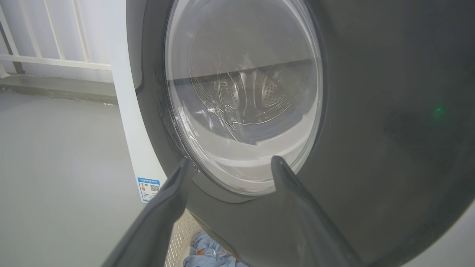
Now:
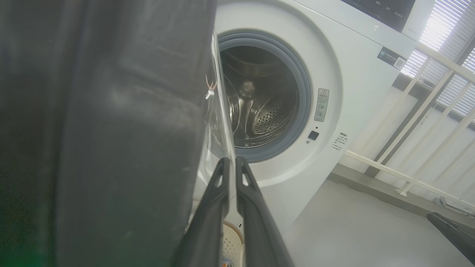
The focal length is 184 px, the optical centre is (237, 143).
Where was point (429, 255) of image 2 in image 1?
out of view
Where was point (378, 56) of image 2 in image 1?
out of view
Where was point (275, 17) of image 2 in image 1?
out of view
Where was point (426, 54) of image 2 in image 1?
out of view
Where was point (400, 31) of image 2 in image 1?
out of view
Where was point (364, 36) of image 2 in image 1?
out of view
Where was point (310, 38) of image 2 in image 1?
out of view
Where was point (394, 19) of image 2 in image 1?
out of view
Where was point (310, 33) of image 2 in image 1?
out of view
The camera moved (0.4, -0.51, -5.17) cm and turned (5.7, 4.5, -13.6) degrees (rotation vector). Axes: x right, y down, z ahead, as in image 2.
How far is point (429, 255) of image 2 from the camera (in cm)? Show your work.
In image 1: out of view, so can't triangulate
Depth by eye ≈ 99.3 cm
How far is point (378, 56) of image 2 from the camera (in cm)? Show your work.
In image 1: out of view, so can't triangulate
Depth by eye ≈ 38.2 cm
